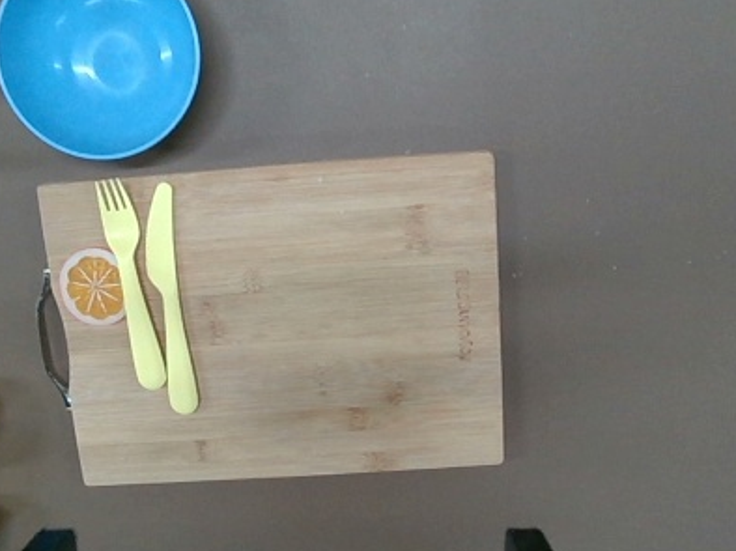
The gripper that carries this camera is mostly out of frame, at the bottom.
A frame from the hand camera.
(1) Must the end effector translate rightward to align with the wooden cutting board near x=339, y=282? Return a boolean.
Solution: true
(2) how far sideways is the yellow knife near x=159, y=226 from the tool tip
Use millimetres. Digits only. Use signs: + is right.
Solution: -119
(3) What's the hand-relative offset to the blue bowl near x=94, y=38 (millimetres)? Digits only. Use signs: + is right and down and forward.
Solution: [-158, -193, 350]
